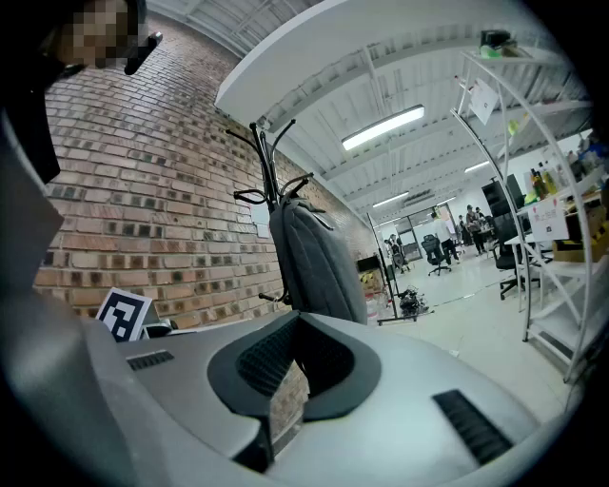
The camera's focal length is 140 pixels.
Input: Would you say the surface at 408,165 or the surface at 313,269 is farther from the camera?
Output: the surface at 408,165
Input: Would you say the surface at 184,239 or the surface at 340,138 is farther from the camera?
Output: the surface at 340,138
Input: Would you say the surface at 388,216 or the surface at 229,204 is farther from the camera?
Output: the surface at 388,216
Input: What's the distance from my viewpoint to the surface at 348,236?
Output: 261 centimeters
